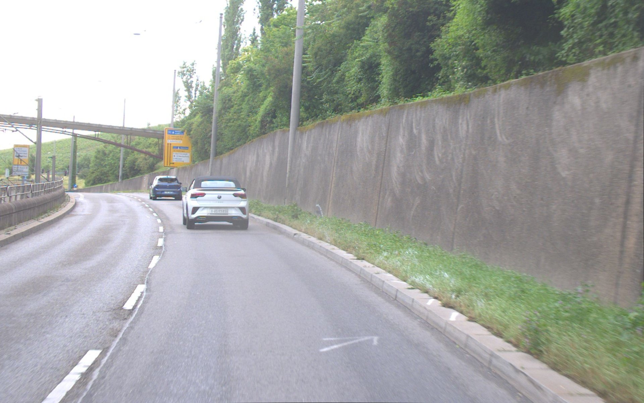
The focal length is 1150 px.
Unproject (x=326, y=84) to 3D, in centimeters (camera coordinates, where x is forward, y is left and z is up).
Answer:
(4671, -26, 457)

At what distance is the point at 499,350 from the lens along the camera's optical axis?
9.31 meters

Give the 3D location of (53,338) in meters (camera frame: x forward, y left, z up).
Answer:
(10.82, 2.51, -1.31)

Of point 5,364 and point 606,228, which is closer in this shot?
point 5,364

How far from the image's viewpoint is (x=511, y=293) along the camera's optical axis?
12457 mm

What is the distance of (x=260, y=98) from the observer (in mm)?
68258

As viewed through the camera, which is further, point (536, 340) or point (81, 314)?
point (81, 314)

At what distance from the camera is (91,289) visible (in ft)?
49.1

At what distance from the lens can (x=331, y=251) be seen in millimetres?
23399

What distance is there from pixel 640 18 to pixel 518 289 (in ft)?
13.3

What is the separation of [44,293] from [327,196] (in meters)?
21.6

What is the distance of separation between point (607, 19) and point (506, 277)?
4.09 m

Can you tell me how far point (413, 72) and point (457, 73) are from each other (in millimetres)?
4671

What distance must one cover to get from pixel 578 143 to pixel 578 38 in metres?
5.65

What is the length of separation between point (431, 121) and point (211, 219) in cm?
1119

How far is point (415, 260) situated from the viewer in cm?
1764

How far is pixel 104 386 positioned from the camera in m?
8.35

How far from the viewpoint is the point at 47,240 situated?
24.9 m

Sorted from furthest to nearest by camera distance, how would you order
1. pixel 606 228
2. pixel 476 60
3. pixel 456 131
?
1. pixel 476 60
2. pixel 456 131
3. pixel 606 228

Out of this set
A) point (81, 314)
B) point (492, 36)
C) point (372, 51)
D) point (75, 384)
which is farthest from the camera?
point (372, 51)

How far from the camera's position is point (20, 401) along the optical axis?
304 inches

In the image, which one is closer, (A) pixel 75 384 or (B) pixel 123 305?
(A) pixel 75 384

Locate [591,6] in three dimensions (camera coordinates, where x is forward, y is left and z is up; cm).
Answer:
(1531, -362, 253)
